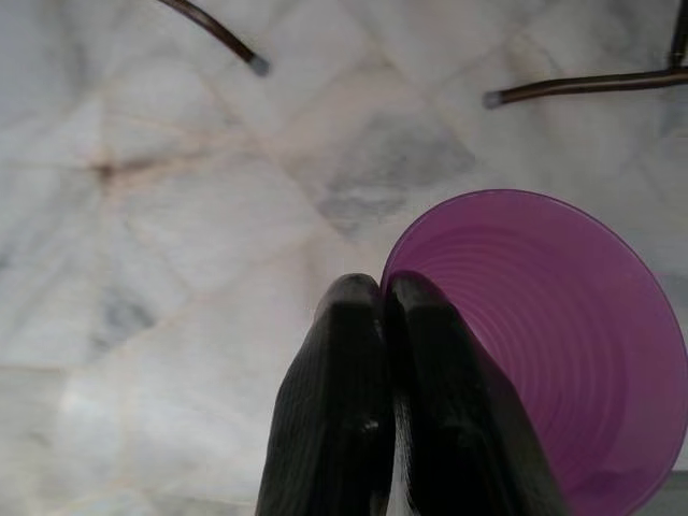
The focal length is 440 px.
Query: I'm trying to figure out if the marble floor at (160,216) or the purple cup at (548,343) is closer to the camera. Which? Reply in plain English.
Result: The purple cup, it seems.
Query: How far does the point at (412,84) lie from the point of view of this shot (m)? No need to be exact. Reply in plain English.
Result: I'd estimate 0.78 m.
Query: Give an estimate of the distance between the point at (412,84) and the point at (632,34). (in m) No need to be exact. Reply in plain English.
Result: About 0.42 m.
Query: I need the actual distance from the marble floor at (160,216) to the purple cup at (548,343), not the on-screen one. (in m) No need to be exact. Reply in plain English.
Result: It comes to 0.71 m.
Query: what is distance of the point at (33,303) to the camera
(in m) No need to be exact. Reply in plain English.
Result: 0.72 m.
Query: From this vantage point, how far off is the point at (197,94) (m)? No need to be exact. Reply in plain English.
Result: It's 0.76 m away.
Query: From this vantage point, how far off is the point at (579,143) (m)? No need to be exact. Reply in plain English.
Result: Looks like 0.78 m.
Query: Checking: how far is the point at (632,34) from my camera right now (m)? No need to be exact. Reply in plain English.
Result: I'd estimate 0.80 m.
